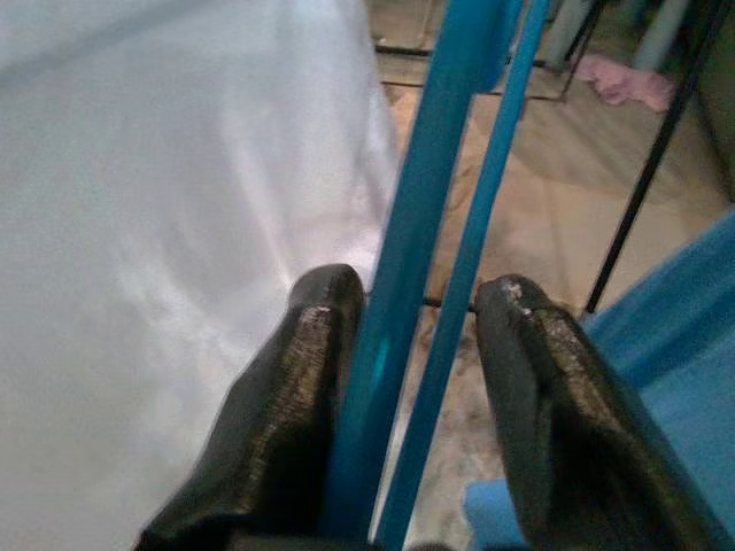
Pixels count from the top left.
- Tell me how far it is between point <225, 421> and point <410, 304>.
(A) 3 centimeters
(B) 5 centimeters
(C) 2 centimeters
- A
- Straight-line distance, point <295, 378> to point <226, 402>, in centimetres? Round it.
- 1 centimeter
- Checking: how far is point <295, 378> from my camera right now?
(A) 4 centimeters
(B) 11 centimeters
(C) 6 centimeters
- C
- Point <226, 402> is how far from the camera?
(A) 7 centimeters
(B) 4 centimeters
- A
- What depth does the camera see point <225, 421> at?
(A) 13 centimeters
(B) 6 centimeters
(C) 61 centimeters
(D) 28 centimeters
- B
